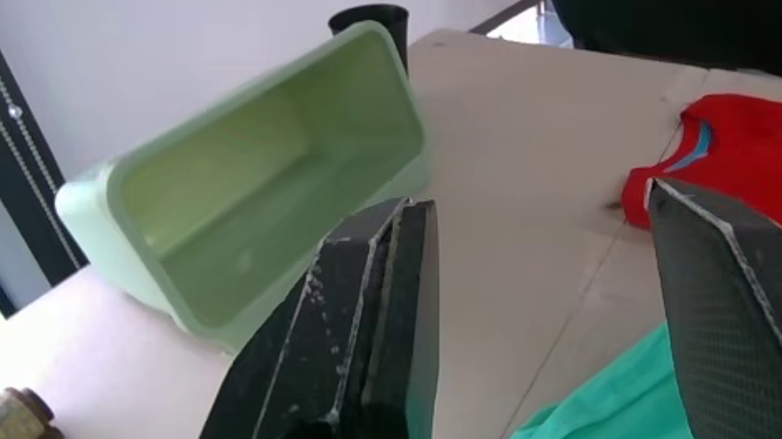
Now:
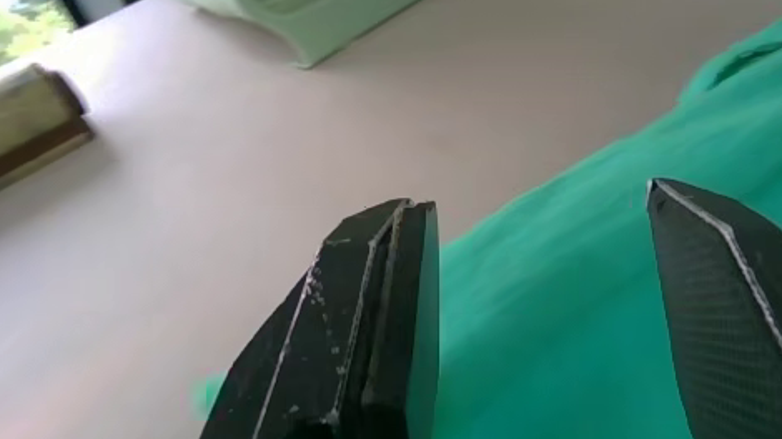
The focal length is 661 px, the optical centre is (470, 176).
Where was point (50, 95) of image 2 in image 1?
[30, 417]
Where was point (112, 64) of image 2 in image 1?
[53, 351]
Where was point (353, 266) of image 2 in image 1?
on the gripper
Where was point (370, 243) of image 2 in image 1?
on the gripper
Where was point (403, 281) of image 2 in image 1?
on the gripper
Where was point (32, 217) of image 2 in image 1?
out of view
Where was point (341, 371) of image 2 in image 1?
on the gripper
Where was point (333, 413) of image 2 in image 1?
on the gripper
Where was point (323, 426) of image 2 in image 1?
on the gripper
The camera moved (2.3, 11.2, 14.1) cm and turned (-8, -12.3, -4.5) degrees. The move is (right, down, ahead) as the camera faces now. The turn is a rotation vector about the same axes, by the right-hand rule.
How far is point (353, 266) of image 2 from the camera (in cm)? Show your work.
Match in image 1: it moves with the camera, so can't triangulate
Depth by eye: about 7.1 cm
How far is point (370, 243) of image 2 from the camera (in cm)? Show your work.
Match in image 1: it moves with the camera, so can't triangulate
Depth by eye: about 7.4 cm
